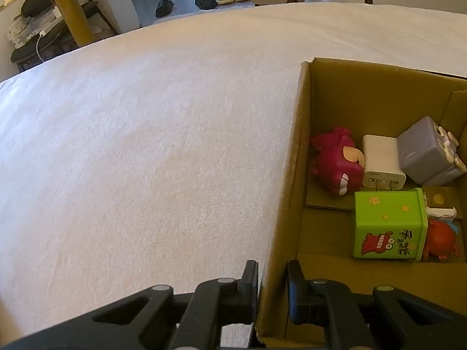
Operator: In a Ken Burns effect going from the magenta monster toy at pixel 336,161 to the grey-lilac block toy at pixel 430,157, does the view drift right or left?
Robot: right
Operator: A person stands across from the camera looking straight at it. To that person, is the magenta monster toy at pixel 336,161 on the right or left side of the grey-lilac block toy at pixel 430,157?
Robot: right
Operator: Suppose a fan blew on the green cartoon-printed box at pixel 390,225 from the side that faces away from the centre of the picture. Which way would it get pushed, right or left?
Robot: left
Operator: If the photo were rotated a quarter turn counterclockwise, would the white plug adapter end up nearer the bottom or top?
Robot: top
